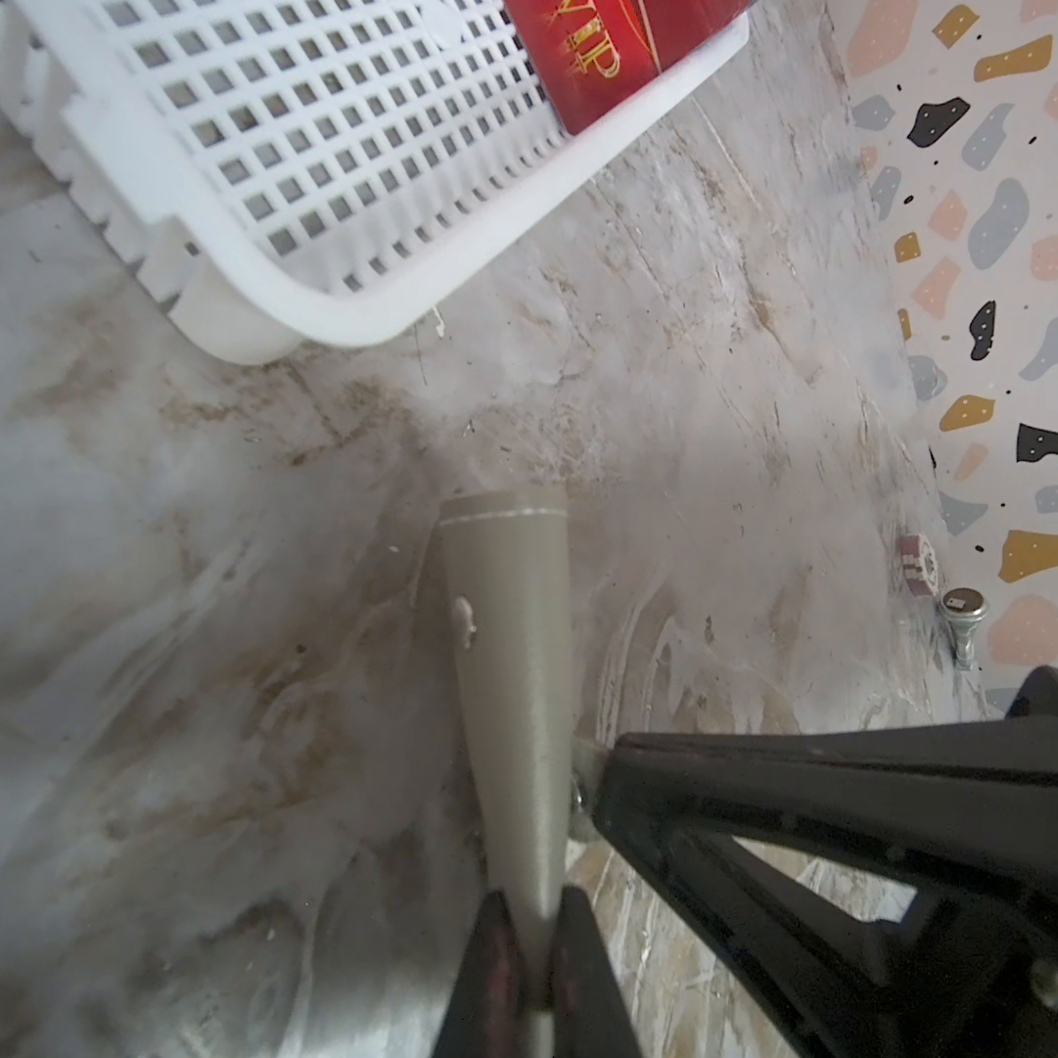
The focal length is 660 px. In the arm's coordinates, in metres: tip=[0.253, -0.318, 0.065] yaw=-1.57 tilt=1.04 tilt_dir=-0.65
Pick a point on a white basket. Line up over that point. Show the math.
White basket: pixel (286, 114)
Where the gripper would land: (350, 883)
Gap right in the picture ≈ -0.033 m
Gap up in the picture ≈ 0.148 m
Picture right, in the arm's axes = (cos(yaw), sin(yaw)) = (cos(-1.57), sin(-1.57)) = (0.001, -1.000)
Picture up, in the arm's axes = (-sin(yaw), cos(yaw)) = (1.000, 0.001)
Move = gap right × picture right + gap up × picture up = -0.033 × (0.001, -1.000) + 0.148 × (1.000, 0.001) = (0.148, 0.033) m
Goal = tip + move = (0.253, -0.318) + (0.148, 0.033) = (0.401, -0.285) m
Distance to move = √(0.148² + 0.033²) = 0.152 m
Lined up to begin with (within 0.02 m)? 0.152 ≥ 0.02, so no
